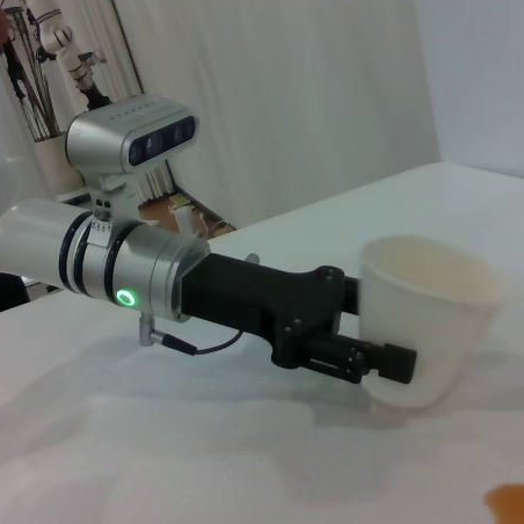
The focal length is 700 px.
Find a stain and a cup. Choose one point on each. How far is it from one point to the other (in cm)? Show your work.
Stain: at (514, 503), depth ≈ 33.4 cm
Cup: at (431, 298), depth ≈ 36.3 cm
Offset across the image ≈ 9.9 cm
Depth offset = 36.3 - 33.4 = 2.9 cm
Straight-line distance = √(offset across the image² + depth offset²) = √(9.9² + 2.9²) = 10.3 cm
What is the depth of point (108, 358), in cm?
59.2
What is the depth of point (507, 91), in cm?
73.8
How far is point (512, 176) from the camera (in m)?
0.780
